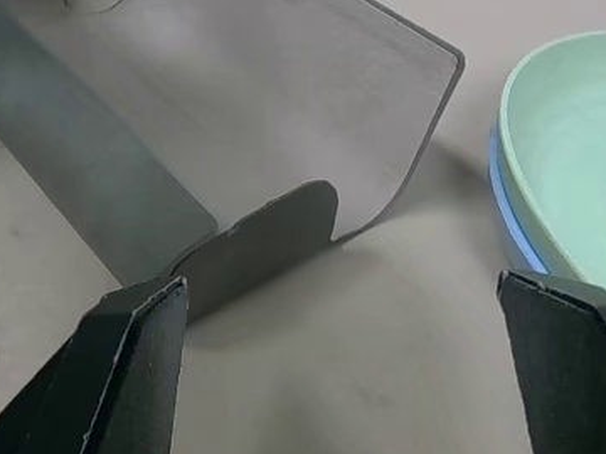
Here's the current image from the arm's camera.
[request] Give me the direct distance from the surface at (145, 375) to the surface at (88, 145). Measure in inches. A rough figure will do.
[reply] Approximately 4 in.
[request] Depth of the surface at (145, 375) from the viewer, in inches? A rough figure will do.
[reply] Approximately 3 in.
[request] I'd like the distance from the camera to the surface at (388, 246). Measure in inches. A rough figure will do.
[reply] Approximately 8 in.
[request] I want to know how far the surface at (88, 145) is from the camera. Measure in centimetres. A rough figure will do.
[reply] Approximately 17 cm.
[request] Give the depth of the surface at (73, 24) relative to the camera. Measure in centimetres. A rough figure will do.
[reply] Approximately 25 cm.
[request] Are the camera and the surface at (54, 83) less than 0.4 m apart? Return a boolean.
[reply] True
